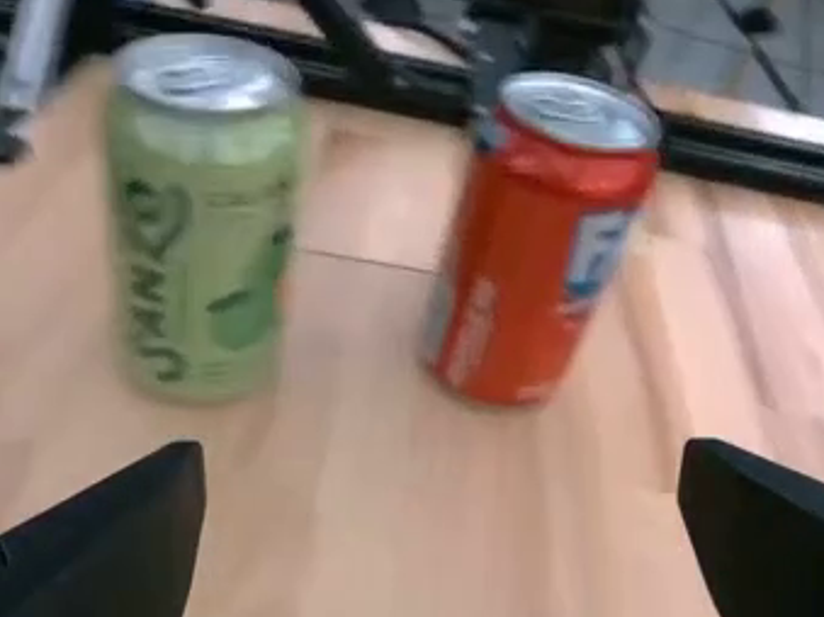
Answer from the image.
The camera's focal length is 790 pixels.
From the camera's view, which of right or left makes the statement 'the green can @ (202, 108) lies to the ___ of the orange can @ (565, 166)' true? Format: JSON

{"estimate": "left"}

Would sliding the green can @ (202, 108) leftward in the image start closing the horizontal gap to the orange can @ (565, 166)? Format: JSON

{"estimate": "no"}

